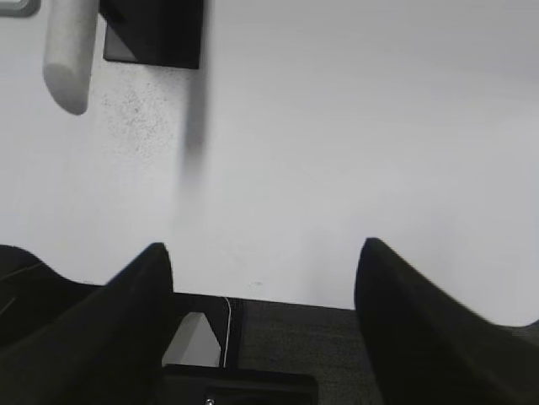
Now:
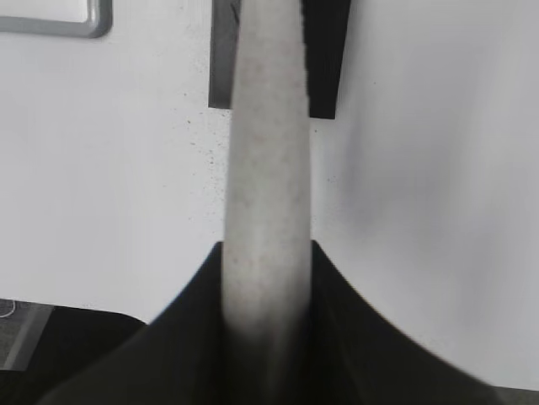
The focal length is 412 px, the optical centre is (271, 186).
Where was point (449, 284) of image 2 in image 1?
[306, 202]
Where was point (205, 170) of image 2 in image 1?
[101, 108]
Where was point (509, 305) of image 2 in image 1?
[358, 220]
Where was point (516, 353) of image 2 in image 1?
hidden
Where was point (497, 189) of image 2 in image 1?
[328, 117]
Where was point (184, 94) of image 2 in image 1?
hidden
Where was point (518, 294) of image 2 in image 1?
[364, 209]
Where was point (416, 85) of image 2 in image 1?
[257, 41]
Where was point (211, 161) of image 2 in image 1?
[106, 100]
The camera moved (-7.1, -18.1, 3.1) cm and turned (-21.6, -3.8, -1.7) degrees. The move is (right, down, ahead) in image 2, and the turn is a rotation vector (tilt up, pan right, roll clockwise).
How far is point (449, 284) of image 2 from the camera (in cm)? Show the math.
In image 1: (306, 202)
Lens distortion: small
With the camera's turn undone = (306, 202) rotated by (21.6, 3.8, 1.7) degrees = (339, 42)
Shift in y = 42 - 284 = -242 px
Pixels from centre = 42 - 186 = -144 px
Depth = (focal length * move down - pixels from centre * move ahead) / shift = (412 * (-18.1) - (-144) * 3.1) / (-242) = (-7457.2 - (-446.4)) / (-242) = -7010.8 / (-242) = 29.0 cm
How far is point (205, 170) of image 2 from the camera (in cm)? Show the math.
In image 1: (101, 108)
Lens distortion: small
With the camera's turn undone = (101, 108) rotated by (21.6, 3.8, 1.7) degrees = (113, -75)
Shift in y = -75 - 170 = -245 px
Pixels from centre = -75 - 186 = -261 px
Depth = (focal length * move down - pixels from centre * move ahead) / shift = (412 * (-18.1) - (-261) * 3.1) / (-245) = (-7457.2 - (-809.1)) / (-245) = -6648.1 / (-245) = 27.1 cm
